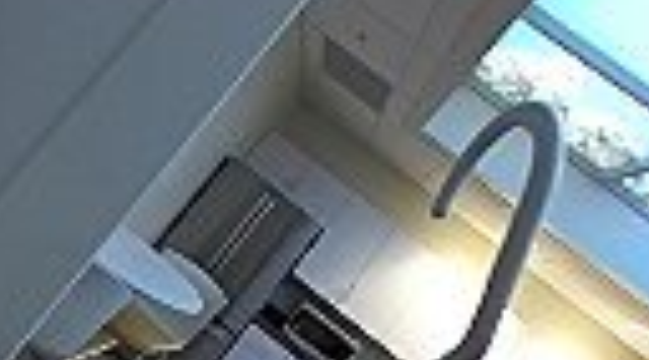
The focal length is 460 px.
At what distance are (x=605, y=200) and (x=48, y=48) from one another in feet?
13.116

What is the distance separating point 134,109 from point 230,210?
3371 millimetres

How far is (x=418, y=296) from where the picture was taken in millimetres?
4216

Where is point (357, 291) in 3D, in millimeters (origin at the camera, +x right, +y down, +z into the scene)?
(305, 1041, 4186)

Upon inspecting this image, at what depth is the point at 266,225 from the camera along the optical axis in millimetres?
3706

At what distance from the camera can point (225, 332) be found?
352.9 centimetres

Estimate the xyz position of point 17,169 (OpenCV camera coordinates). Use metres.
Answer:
(-0.271, -0.009, 0.390)

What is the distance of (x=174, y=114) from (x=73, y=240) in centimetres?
14.7

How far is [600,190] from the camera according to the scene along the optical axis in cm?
360.4

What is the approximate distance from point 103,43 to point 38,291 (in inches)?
9.09

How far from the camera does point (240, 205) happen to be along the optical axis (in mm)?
3730

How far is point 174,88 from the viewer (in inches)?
16.61

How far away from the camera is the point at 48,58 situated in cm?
40.2

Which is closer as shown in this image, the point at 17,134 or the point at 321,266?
the point at 17,134

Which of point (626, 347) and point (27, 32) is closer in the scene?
point (27, 32)

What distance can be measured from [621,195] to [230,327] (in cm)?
319.7

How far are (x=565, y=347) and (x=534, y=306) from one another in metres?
0.447

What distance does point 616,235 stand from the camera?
3.510 meters

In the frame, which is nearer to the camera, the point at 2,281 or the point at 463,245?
the point at 2,281

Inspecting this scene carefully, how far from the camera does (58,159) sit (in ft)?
1.304

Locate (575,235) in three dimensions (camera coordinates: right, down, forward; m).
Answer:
(1.901, 0.428, 3.508)
